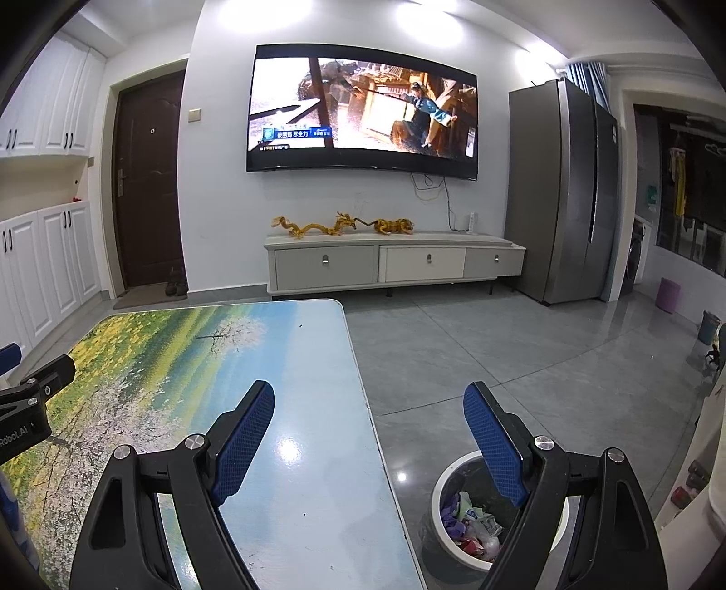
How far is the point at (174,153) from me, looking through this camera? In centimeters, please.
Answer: approximately 165 centimeters
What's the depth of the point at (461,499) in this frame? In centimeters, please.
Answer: approximately 44 centimeters
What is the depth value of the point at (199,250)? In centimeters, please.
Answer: approximately 154 centimeters
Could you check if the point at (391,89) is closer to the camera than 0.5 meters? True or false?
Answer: false
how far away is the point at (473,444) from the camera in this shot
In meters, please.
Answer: approximately 0.74 meters
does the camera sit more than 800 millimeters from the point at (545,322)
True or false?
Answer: true
